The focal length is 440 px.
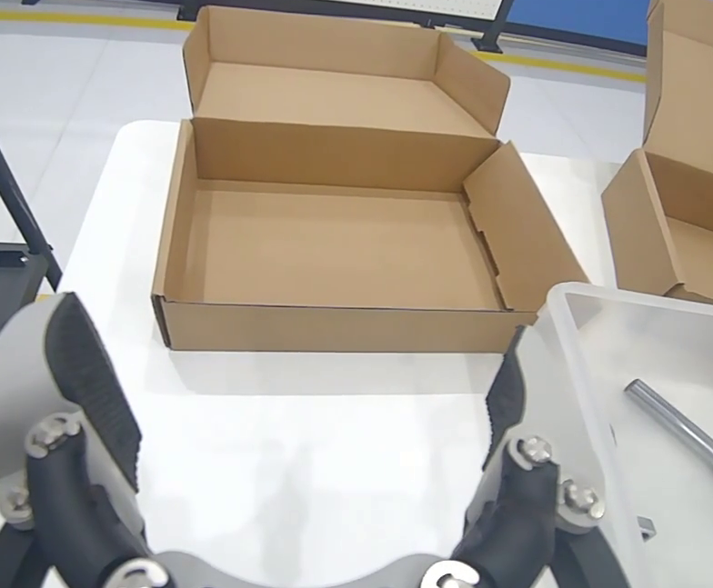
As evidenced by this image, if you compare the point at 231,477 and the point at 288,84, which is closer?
the point at 231,477

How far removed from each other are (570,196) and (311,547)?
0.485 metres

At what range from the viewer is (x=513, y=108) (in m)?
1.872

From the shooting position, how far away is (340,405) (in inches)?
12.75

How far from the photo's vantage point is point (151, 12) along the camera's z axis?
5.762 feet

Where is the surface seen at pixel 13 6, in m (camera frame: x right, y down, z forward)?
(-1.438, -1.236, 1.594)

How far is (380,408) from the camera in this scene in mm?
330

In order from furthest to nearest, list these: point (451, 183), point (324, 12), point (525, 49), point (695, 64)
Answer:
point (525, 49) → point (324, 12) → point (695, 64) → point (451, 183)

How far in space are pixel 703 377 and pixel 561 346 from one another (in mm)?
219

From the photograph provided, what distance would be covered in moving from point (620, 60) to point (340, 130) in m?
2.605

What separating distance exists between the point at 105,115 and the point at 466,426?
1.498m

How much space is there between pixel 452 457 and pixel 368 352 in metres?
0.097

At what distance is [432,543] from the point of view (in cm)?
28.1

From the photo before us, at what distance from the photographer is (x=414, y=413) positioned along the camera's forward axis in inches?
13.16

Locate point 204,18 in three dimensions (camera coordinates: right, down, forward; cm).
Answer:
(-17.2, -31.8, 47.9)

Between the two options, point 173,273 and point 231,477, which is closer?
point 231,477

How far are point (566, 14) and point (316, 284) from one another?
7.744 ft

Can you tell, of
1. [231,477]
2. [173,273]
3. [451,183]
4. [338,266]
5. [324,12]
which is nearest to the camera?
[231,477]

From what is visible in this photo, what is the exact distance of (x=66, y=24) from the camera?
1.612 meters

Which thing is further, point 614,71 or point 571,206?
point 614,71

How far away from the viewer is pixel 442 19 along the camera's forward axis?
204.4 centimetres

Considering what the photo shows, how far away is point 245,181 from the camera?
0.447 m

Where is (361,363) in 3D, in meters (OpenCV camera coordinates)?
(0.004, 0.055, 0.350)
